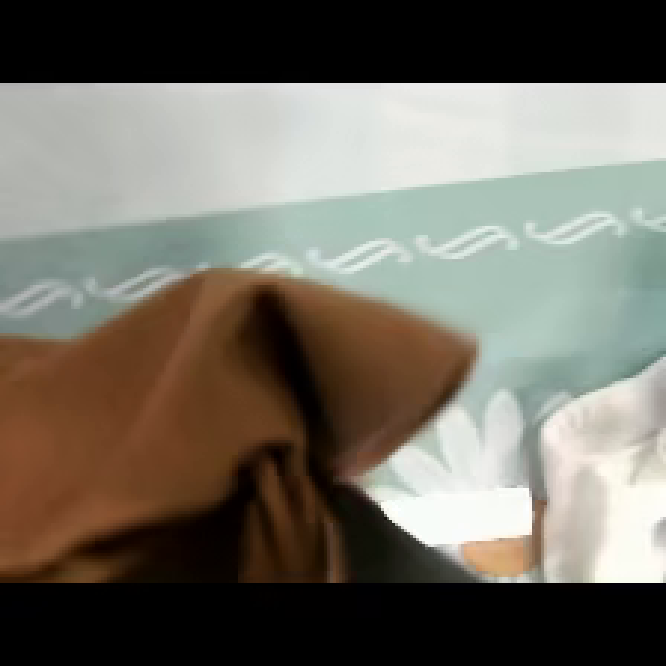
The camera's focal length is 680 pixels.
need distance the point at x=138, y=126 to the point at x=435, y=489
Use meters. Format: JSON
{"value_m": 0.173}
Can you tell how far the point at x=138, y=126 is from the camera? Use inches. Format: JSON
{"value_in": 8.6}
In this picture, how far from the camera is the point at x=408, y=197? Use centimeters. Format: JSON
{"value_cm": 23.3}
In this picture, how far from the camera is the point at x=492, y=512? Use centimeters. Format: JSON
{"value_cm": 27.6}
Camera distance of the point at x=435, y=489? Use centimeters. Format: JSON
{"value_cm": 27.2}
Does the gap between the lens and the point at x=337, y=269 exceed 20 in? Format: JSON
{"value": false}
